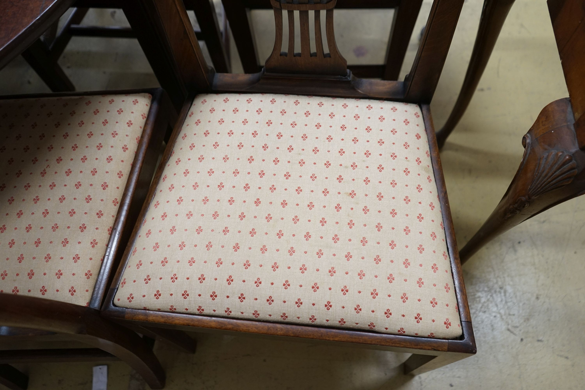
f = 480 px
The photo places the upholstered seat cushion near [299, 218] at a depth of 0.74m.
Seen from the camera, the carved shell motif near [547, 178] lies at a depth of 0.66m.
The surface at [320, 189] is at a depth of 0.76m.
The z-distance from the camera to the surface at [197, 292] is 0.70m.
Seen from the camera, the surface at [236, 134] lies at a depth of 0.82m.
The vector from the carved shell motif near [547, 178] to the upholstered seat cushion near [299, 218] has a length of 0.35m.
